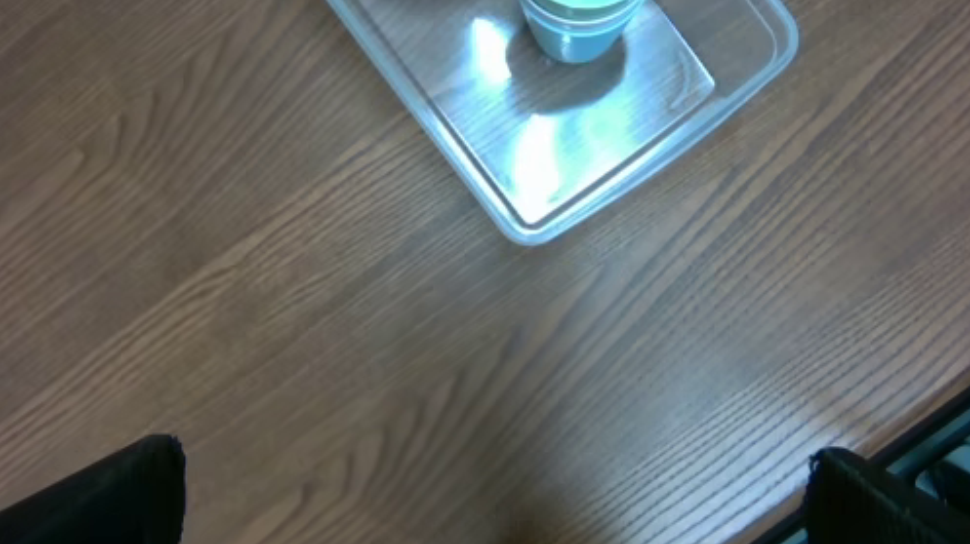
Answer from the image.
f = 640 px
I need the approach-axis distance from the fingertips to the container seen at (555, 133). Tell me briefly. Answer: Around 0.343 metres to go.
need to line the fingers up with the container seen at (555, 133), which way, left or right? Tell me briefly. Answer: Confirmed: right.
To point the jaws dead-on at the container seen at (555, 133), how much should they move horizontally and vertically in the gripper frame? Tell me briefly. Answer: You'd move 0.038 metres to the right and 0.049 metres down.
